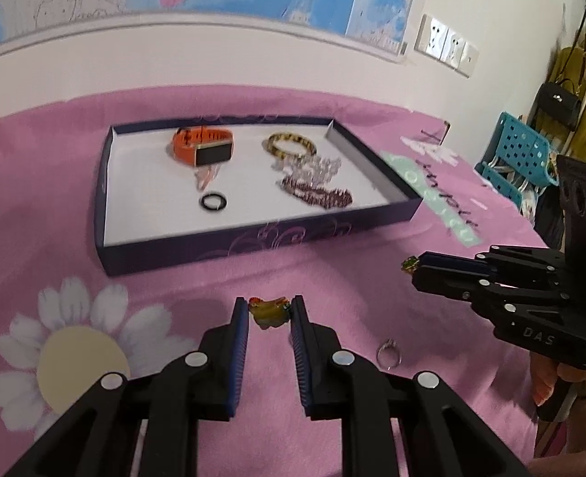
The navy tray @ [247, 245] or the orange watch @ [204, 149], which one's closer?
That's the navy tray.

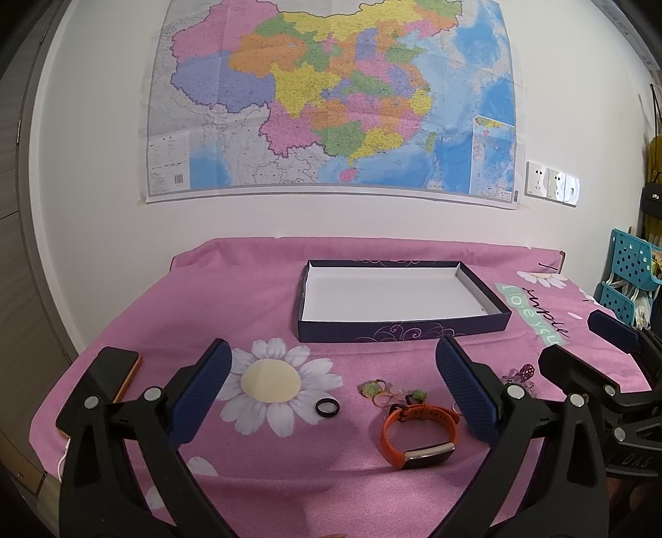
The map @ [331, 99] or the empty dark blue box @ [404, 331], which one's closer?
That's the empty dark blue box.

